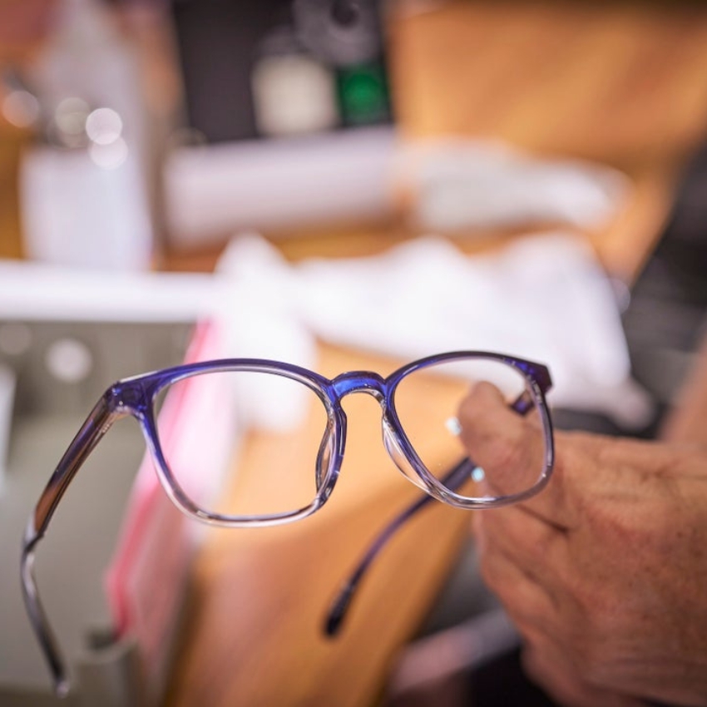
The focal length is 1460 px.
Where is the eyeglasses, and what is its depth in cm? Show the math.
Location: (324, 447)
Edges: (37, 505), (545, 401)
Size in the image = √((545 − 37)² + (505 − 401)²) = 519 px
Real size ≈ 17.9 cm
Distance = focal length × real size ÷ size in the image = 1460 × 17.9 ÷ 519 = 50.4 cm
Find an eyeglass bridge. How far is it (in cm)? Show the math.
Location: (360, 384)
Edges: (332, 382), (384, 386)
Size in the image = √((384 − 332)² + (386 − 382)²) = 52 px
Real size ≈ 1.7 cm
Distance = focal length × real size ÷ size in the image = 1460 × 1.7 ÷ 52 = 47.7 cm
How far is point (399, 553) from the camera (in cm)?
63.8
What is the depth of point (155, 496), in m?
0.556
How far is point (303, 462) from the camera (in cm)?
66.9
